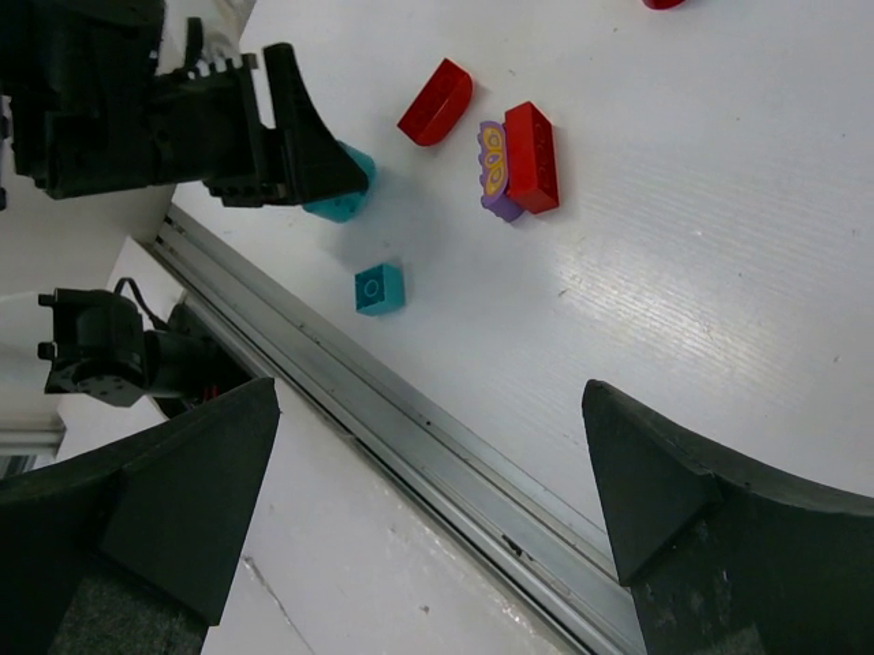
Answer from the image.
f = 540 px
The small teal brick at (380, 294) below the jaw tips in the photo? No.
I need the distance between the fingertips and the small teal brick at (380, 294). Close to 26.3 cm.
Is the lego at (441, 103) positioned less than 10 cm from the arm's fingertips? no
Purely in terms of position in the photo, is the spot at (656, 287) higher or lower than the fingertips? The spot at (656, 287) is higher in the photo.
